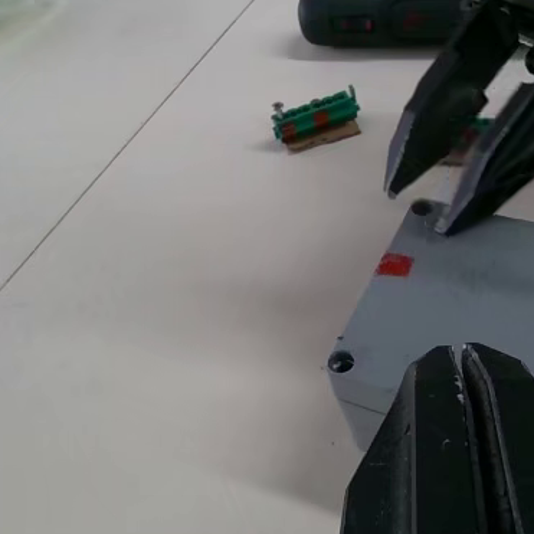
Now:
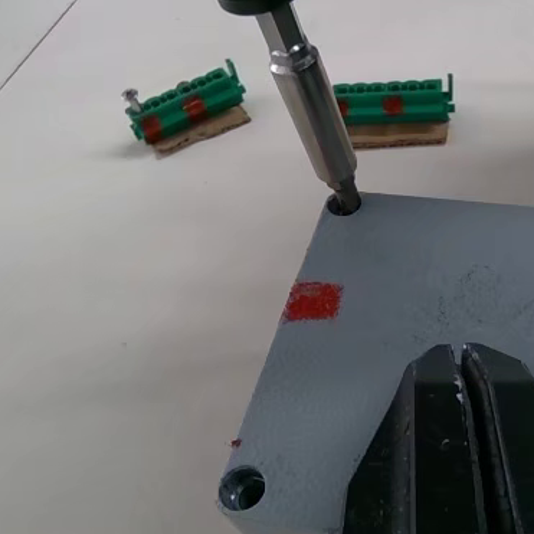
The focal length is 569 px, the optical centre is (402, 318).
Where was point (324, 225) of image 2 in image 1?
[407, 219]
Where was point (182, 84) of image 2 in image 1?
[314, 100]
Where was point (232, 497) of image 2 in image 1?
[334, 366]
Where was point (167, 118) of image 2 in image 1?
[300, 125]
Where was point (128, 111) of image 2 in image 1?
[273, 117]
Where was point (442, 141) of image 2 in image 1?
hidden
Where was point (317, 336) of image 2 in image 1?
[395, 282]
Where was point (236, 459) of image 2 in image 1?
[339, 346]
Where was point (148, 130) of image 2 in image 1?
[286, 132]
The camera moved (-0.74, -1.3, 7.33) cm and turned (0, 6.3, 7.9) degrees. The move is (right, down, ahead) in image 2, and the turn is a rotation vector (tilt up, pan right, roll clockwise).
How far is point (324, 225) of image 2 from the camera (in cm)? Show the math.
Same point in image 1: (407, 219)
Lens distortion: small
Corrected for the turn = (407, 219) rotated by (0, -6.3, -7.9) degrees = (331, 223)
Shift in x = 331 - 324 = 7 px, too small to triangulate
Depth by eye ≈ 12.9 cm
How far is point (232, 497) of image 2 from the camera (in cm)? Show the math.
Same point in image 1: (334, 366)
Lens distortion: small
Corrected for the turn = (334, 366) rotated by (0, -6.3, -7.9) degrees = (277, 380)
Shift in y = 380 - 497 = -117 px
Pixels from centre = 380 - 318 = 62 px
Depth = (focal length · move down - pixels from centre · move ahead) / shift = (569 · (-1.3) - 62 · 7.33) / (-117) = (-739.7 - 454.46) / (-117) = -1194.16 / (-117) = 10.2 cm
